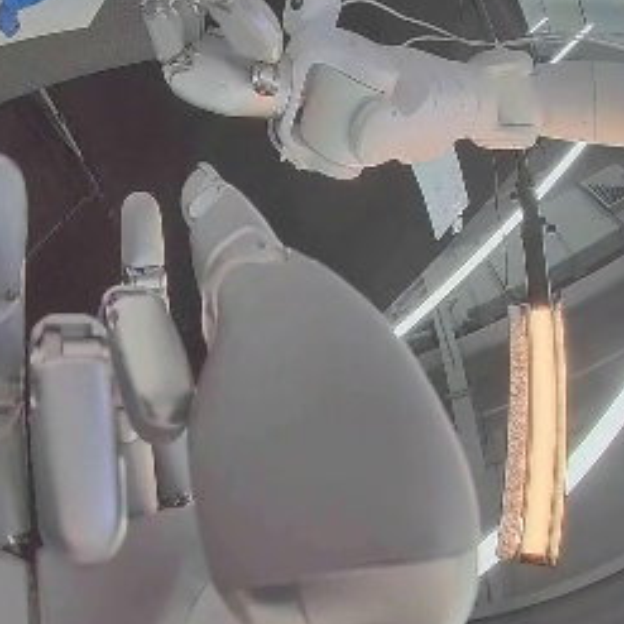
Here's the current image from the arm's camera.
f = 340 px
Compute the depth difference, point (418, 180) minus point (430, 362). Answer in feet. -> -6.1 feet
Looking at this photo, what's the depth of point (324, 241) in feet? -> 4.0 feet
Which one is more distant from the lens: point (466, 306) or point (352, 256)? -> Point (466, 306)
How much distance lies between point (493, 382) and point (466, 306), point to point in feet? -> 2.8 feet
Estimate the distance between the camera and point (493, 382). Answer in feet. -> 8.8 feet
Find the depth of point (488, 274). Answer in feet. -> 10.7 feet
